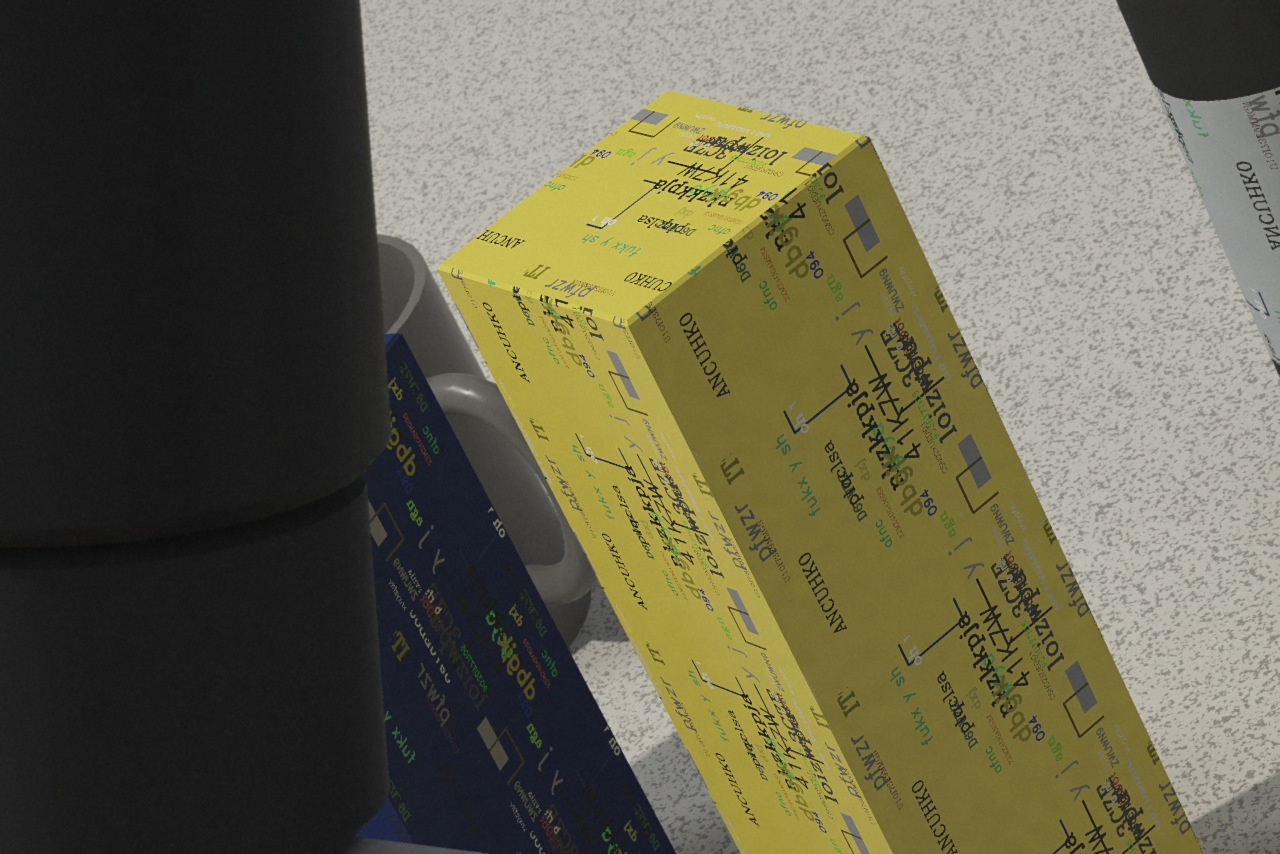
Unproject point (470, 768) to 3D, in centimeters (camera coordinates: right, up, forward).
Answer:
(-3.5, -7.2, 108.5)

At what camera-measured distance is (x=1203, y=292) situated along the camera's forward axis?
1.298 metres

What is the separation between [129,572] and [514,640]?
473 mm

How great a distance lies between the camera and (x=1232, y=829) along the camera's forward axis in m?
1.103

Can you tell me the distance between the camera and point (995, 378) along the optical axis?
130.6 cm

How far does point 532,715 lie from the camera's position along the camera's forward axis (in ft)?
3.618

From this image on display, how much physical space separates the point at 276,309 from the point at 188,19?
3.8 centimetres

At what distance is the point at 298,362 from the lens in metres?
0.631

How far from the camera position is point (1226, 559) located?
3.909 feet

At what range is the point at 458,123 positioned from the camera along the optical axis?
1.574 metres

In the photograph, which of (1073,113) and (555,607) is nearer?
(555,607)

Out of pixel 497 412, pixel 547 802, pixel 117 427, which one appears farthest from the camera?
pixel 497 412

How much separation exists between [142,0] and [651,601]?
0.413m

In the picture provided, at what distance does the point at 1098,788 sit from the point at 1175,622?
0.163 m

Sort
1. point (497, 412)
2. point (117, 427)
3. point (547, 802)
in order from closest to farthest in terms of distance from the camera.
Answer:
1. point (117, 427)
2. point (547, 802)
3. point (497, 412)

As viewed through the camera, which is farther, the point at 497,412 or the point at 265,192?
the point at 497,412

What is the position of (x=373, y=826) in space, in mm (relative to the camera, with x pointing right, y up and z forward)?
(-55, -83, 1072)

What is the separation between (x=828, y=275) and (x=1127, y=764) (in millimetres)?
129

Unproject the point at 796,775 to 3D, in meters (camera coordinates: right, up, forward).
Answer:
(0.030, -0.068, 1.008)

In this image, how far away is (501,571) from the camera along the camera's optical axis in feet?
3.600

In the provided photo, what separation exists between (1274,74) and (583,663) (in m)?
0.257

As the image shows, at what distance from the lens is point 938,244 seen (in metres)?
1.379

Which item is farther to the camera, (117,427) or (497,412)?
(497,412)
